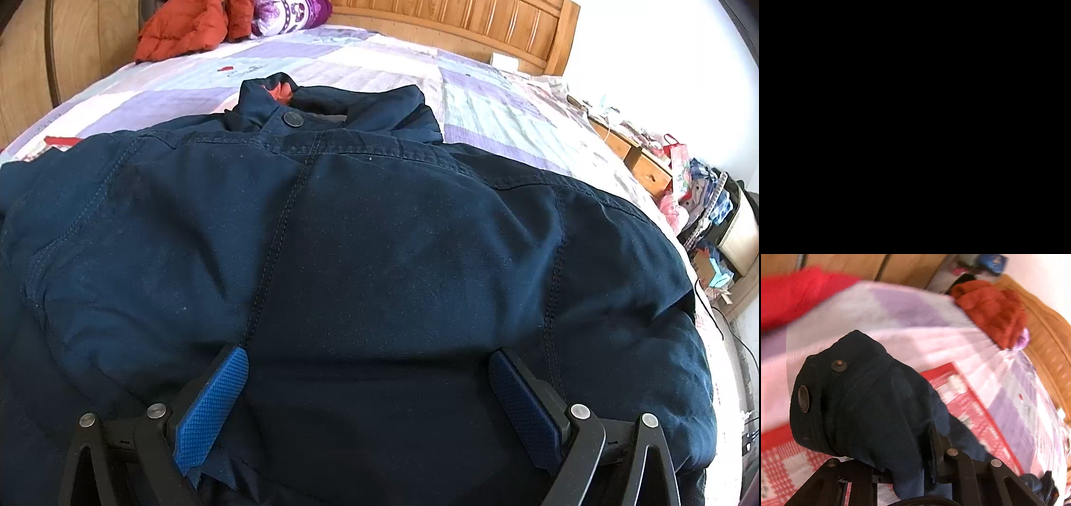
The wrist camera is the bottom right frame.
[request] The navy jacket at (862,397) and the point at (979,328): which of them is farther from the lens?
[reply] the point at (979,328)
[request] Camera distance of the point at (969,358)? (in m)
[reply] approx. 0.357 m
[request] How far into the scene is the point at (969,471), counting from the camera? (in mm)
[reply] approx. 54 mm
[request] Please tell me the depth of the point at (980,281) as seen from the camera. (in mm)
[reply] approx. 625 mm
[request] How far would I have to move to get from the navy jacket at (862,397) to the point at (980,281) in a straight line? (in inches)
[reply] approx. 40.7 in
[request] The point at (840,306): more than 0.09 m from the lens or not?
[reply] yes
